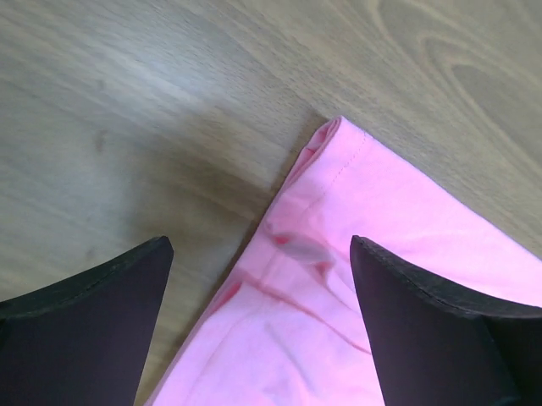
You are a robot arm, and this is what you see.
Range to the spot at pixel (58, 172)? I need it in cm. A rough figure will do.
15 cm
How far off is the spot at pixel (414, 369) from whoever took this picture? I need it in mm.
87 mm
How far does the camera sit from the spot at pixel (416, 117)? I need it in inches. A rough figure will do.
7 in
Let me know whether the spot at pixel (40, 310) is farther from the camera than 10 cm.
No
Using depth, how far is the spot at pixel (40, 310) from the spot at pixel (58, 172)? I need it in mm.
105 mm
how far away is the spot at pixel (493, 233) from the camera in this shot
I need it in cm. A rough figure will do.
22 cm
